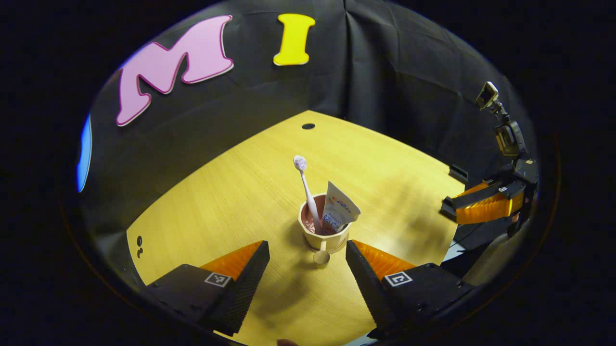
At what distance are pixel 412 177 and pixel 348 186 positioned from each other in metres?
0.20

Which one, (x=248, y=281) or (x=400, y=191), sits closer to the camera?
(x=248, y=281)

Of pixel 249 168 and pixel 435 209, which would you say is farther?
pixel 249 168

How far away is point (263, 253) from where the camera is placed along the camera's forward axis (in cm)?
12.3

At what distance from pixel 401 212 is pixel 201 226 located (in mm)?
505

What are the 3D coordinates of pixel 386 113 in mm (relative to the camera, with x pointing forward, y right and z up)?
(629, 387, 359)

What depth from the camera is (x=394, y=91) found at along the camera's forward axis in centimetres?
51.2

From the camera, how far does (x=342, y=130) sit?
565 millimetres

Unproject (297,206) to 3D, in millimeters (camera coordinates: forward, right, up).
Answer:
(350, -23, -77)

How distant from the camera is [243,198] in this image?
0.38 meters

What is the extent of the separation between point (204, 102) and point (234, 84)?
10.6cm

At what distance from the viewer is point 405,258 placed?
0.23m

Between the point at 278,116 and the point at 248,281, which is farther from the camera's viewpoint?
the point at 278,116

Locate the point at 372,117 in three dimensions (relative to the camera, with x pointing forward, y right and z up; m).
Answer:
(0.690, 0.335, 0.349)

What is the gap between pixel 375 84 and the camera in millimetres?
552

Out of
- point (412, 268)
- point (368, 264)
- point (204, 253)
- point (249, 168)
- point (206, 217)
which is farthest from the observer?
point (249, 168)

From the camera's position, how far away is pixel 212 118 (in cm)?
36.2

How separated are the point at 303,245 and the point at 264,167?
0.914ft

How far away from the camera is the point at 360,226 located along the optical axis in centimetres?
29.9

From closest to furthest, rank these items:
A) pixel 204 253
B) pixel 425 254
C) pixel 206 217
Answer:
pixel 425 254 < pixel 204 253 < pixel 206 217

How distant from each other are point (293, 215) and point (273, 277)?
162 millimetres

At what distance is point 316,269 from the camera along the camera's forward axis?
0.25 meters

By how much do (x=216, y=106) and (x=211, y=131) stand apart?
91mm
